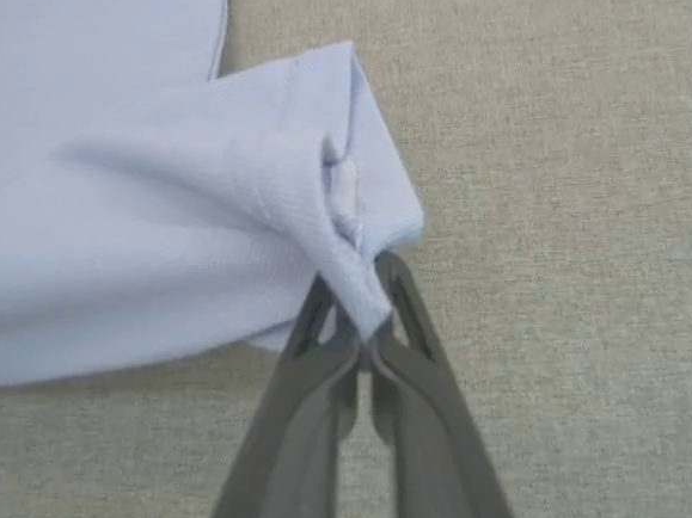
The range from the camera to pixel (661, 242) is 0.195m.
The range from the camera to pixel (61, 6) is 0.277m.
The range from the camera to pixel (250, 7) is 0.268m.
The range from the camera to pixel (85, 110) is 0.239m.
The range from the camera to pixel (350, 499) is 0.177m.
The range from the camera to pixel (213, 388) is 0.196m.
